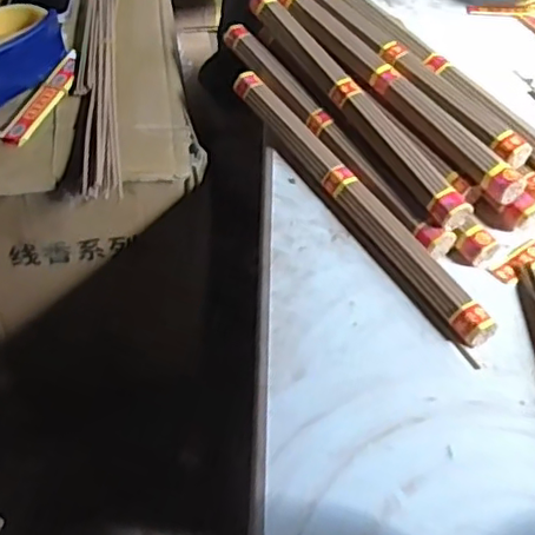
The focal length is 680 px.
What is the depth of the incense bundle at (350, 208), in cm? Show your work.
Endpoints: (235, 85), (485, 341)
True span ≈ 29.6 cm
Span in pixels = sqrt((485 - 235)^2 + (341 - 85)^2) = 358 px
Distance from the camera = focal length * true span / span in pixels = 680 * 29.6 / 358 = 56.2 cm
